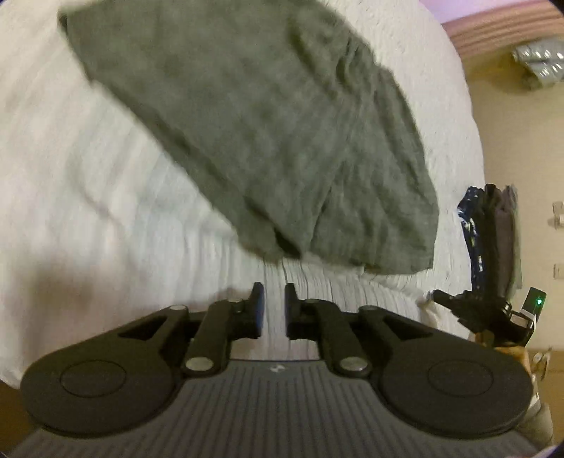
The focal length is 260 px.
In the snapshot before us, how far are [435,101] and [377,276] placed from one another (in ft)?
1.784

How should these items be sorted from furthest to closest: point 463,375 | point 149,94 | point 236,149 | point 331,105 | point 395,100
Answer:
point 395,100 → point 331,105 → point 236,149 → point 149,94 → point 463,375

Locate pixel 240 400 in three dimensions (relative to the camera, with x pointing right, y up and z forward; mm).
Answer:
(-8, -38, 49)

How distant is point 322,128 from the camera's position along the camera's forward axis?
238 millimetres

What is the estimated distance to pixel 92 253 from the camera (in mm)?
135

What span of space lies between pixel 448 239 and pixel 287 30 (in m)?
0.525

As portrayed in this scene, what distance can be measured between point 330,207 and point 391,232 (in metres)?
0.121

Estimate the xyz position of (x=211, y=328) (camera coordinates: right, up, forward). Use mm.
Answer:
(-22, -32, 80)

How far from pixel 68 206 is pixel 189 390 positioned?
0.145 meters

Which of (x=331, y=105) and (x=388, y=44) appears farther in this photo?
(x=388, y=44)

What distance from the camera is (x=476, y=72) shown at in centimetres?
135.9

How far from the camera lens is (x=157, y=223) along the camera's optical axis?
16.2 cm

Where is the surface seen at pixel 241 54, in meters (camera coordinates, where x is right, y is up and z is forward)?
(-0.032, 0.153, 0.188)

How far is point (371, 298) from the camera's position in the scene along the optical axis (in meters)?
0.302

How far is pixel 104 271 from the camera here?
140 millimetres

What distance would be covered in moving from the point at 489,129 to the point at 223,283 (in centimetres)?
215.3

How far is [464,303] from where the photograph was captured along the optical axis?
282 millimetres

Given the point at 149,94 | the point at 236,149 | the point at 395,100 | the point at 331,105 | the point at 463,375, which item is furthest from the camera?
the point at 395,100

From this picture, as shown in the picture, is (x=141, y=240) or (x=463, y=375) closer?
(x=463, y=375)

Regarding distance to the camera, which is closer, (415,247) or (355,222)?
(355,222)

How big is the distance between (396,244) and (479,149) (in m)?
0.948

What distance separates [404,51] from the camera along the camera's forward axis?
0.458 m

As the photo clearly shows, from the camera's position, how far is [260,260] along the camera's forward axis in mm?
208
